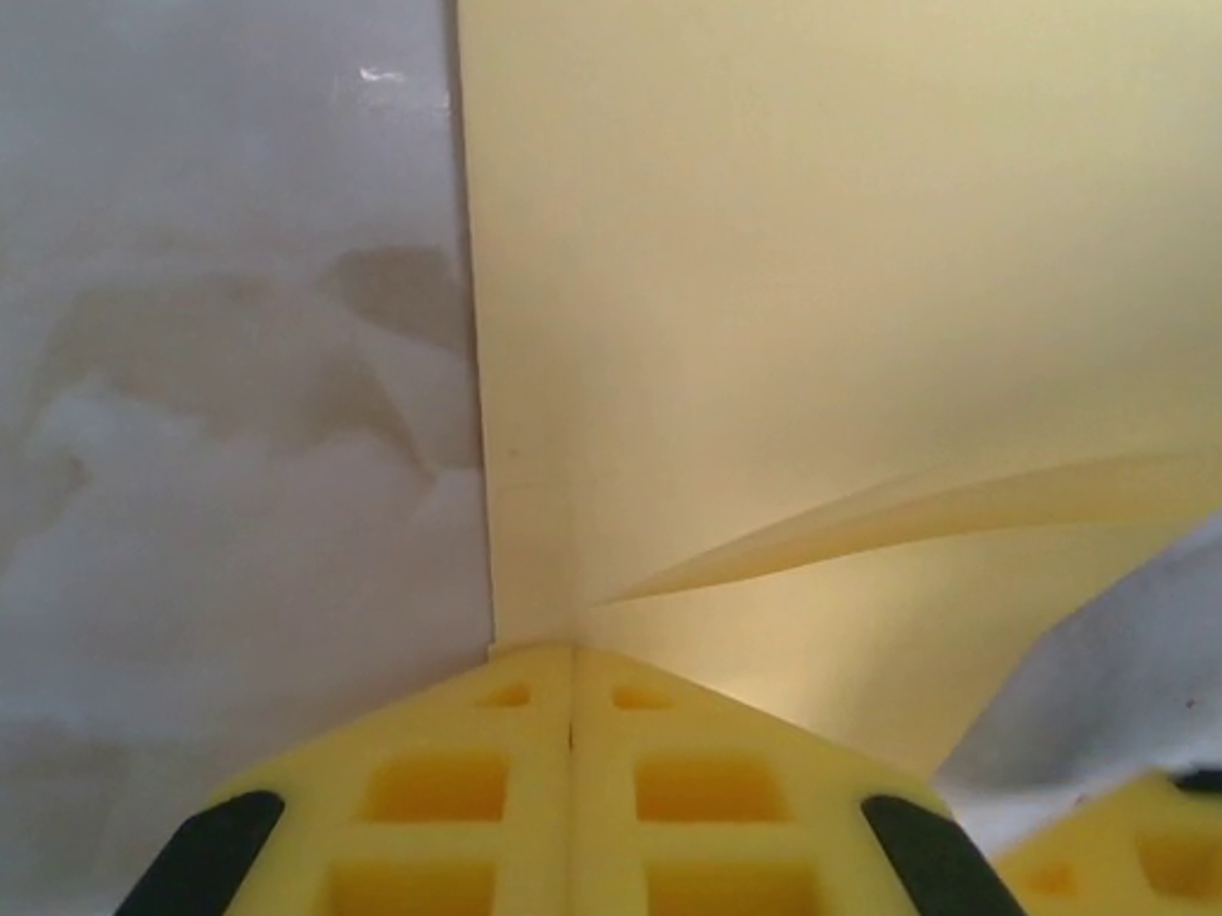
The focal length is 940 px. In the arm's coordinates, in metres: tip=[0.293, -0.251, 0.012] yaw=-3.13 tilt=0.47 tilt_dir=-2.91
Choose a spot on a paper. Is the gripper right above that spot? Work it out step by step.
Paper: at (862, 79)
Spot straight below the gripper: (568, 687)
Error right in the image ≈ 0.030 m
Error up in the image ≈ 0.059 m
Image right, in the arm's axes = (cos(yaw), sin(yaw)) = (cos(-3.13), sin(-3.13)) = (-1.000, -0.012)
Image up, in the arm's axes = (-sin(yaw), cos(yaw)) = (0.012, -1.000)
Move = error right × image right + error up × image up = 0.030 × (-1.000, -0.012) + 0.059 × (0.012, -1.000) = (-0.029, -0.059) m
Target = tip + move = (0.293, -0.251) + (-0.029, -0.059) = (0.264, -0.310) m
Length of the move = √((-0.029)² + (-0.059)²) = 0.066 m
Lined up (within 0.02 m)? 0.066 ≥ 0.02, so no
